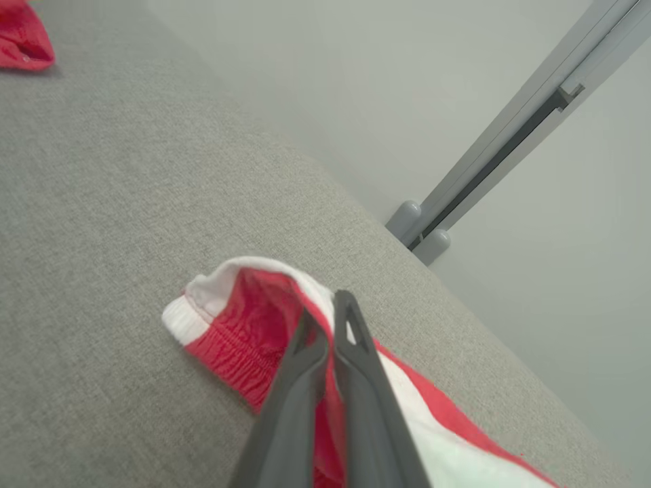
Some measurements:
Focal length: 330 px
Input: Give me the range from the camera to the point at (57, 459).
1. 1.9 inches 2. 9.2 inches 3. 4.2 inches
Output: 3. 4.2 inches
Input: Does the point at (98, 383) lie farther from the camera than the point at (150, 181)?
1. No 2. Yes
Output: 1. No
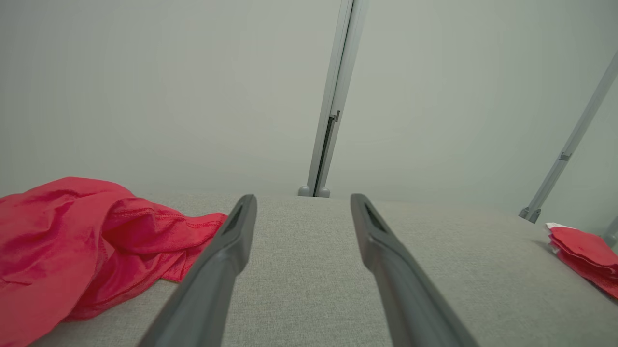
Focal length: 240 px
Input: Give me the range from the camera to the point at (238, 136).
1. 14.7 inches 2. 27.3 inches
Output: 2. 27.3 inches
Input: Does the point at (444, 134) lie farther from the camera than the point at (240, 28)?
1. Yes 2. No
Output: 1. Yes
